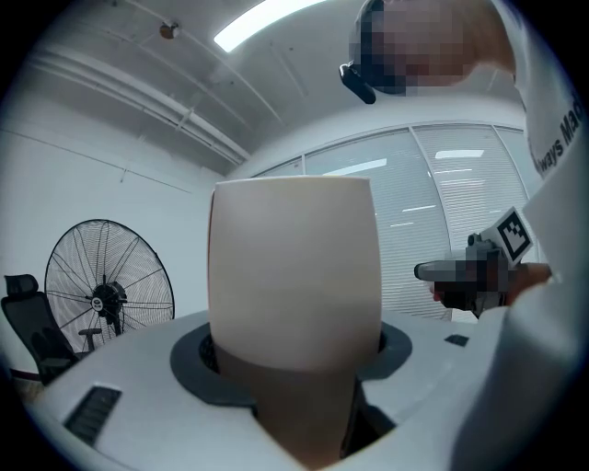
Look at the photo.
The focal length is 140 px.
**depth check: the surface at (291, 357) beyond the surface at (338, 118)? Format: JSON**
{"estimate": false}

**Estimate the distance from the camera to the surface at (287, 141). Use m. Format: JSON**
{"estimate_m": 1.63}

**Looking at this photo, what's the depth of the surface at (344, 221) in m? Format: JSON**
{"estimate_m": 0.06}

